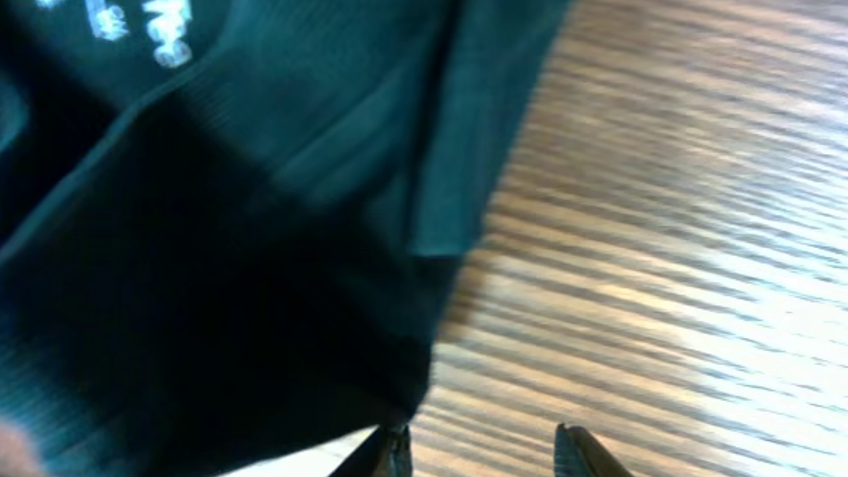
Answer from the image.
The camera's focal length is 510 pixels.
lateral/vertical alignment correction for the fabric at [253, 131]
(Unit: mm)
Answer:
Left 50 millimeters / up 51 millimeters.
Would moving the gripper 20 millimeters in its pointing direction leave it still before the fabric at [253, 131]?
Answer:
Yep.
